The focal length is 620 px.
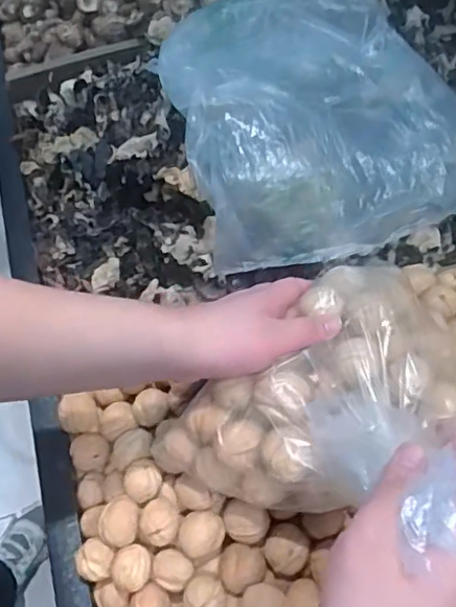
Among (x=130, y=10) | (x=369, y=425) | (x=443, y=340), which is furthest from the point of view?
(x=130, y=10)

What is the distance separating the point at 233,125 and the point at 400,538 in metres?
0.351

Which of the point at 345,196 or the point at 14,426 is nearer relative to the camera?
the point at 345,196

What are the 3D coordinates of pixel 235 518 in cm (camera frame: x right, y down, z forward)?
(0.6, 17.2, 51.2)

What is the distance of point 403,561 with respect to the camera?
1.055 ft

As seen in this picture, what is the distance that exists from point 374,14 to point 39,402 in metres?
0.515

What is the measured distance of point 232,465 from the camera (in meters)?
0.468

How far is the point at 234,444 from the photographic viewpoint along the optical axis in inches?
18.07

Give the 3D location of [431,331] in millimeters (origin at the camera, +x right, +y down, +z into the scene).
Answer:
(161, 22, 502)

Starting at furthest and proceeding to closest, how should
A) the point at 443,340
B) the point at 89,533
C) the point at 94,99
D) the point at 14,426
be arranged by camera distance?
the point at 14,426
the point at 94,99
the point at 89,533
the point at 443,340

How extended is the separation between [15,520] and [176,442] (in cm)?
101.3

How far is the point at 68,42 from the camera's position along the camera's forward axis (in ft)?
2.598

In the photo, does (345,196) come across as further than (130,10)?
No

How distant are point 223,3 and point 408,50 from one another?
0.196 metres

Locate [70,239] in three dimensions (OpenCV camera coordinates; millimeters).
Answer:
(-175, -71, 679)

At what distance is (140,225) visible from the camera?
0.638m

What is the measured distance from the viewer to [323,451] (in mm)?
427

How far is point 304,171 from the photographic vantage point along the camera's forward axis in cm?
52.4

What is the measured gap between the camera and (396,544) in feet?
1.063

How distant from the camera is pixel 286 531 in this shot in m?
0.517

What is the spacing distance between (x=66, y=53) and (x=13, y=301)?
529 mm

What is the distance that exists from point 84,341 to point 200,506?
198mm

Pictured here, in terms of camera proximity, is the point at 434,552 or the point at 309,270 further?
the point at 309,270
